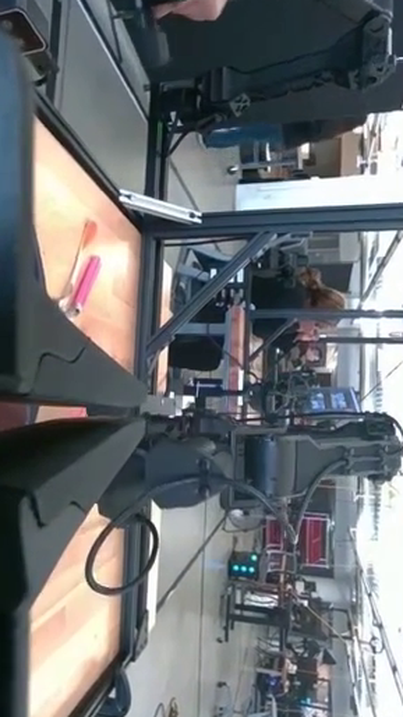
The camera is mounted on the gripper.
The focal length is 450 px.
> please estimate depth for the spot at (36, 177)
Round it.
About 19 inches from the camera.
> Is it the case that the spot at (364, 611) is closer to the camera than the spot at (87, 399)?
No.
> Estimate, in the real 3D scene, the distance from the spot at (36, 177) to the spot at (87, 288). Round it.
It comes to 6 inches.
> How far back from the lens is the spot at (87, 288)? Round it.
I'd say 23 inches.
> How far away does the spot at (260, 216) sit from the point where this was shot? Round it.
That's 29 inches.
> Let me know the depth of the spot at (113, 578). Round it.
That's 27 inches.
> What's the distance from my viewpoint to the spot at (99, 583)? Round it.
It's about 25 inches away.
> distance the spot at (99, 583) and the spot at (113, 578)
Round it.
The distance is about 2 inches.
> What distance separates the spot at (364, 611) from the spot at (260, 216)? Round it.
My estimate is 174 inches.
